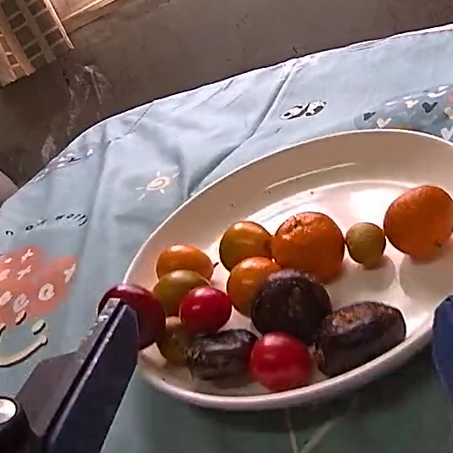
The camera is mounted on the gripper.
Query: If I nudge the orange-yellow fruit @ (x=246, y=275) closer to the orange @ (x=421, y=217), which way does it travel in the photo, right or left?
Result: right
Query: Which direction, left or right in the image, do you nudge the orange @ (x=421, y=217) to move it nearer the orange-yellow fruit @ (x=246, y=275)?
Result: left
